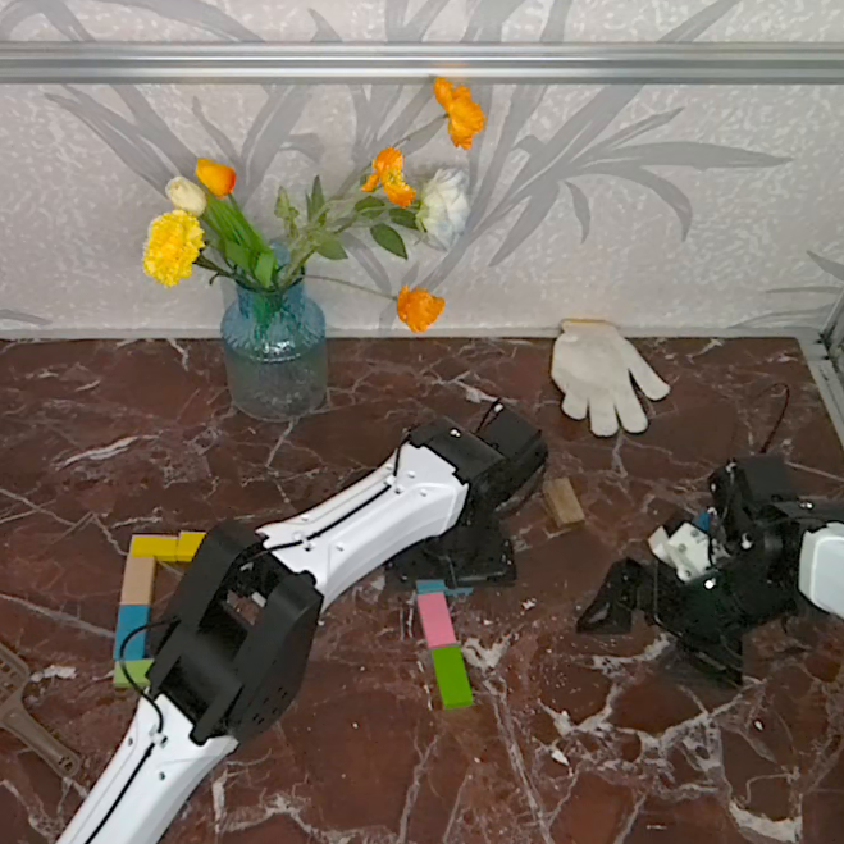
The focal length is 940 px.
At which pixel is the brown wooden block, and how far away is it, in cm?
(565, 509), 105.2 cm
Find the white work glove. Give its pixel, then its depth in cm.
(598, 377), 118.6 cm
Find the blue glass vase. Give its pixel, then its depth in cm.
(278, 328), 111.0 cm
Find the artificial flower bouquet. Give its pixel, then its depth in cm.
(210, 227), 101.7 cm
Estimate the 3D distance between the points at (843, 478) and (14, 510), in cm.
95.4
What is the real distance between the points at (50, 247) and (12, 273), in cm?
6.7
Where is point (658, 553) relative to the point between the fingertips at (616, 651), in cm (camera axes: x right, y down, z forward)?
4.0, -9.2, -0.1
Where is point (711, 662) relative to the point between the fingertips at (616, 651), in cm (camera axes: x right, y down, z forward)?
5.8, -1.0, -8.1
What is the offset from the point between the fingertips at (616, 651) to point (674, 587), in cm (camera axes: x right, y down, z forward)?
3.1, -7.3, -6.8
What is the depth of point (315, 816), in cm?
85.3
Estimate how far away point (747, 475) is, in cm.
76.7
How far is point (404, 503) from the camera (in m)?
0.697
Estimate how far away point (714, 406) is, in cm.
117.0
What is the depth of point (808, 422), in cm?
115.6
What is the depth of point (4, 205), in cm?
112.0
